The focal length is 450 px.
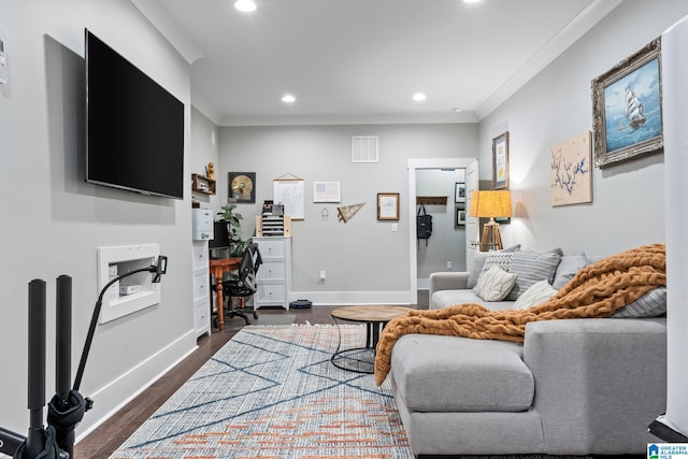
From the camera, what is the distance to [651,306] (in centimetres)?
192

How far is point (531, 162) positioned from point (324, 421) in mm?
3283

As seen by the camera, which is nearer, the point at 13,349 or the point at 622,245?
the point at 13,349

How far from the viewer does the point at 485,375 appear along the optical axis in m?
1.82

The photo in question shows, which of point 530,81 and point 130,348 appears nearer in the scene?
point 130,348

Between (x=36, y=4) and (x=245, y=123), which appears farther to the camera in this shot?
(x=245, y=123)

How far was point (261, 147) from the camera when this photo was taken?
20.7 ft

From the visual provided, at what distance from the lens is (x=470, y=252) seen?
583cm

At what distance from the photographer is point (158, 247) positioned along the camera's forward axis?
3.12m

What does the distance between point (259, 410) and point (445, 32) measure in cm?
308

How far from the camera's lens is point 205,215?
4348 millimetres

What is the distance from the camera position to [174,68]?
356 centimetres

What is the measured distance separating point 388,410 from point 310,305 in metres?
3.53

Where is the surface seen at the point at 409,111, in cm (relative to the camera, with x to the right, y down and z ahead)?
(87, -158, 602)

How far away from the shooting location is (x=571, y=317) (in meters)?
2.01

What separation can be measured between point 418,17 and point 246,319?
339 cm

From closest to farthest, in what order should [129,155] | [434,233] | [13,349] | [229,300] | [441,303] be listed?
[13,349] < [129,155] < [441,303] < [229,300] < [434,233]

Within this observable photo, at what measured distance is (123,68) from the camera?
2553mm

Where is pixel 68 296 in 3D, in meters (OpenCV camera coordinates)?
(-0.34, 0.08, 0.55)

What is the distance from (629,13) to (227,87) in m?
3.75

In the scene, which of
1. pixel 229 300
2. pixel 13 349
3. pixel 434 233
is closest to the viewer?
pixel 13 349

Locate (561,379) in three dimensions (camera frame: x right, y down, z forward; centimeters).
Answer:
(88, 61, 183)

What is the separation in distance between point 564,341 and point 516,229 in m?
3.12
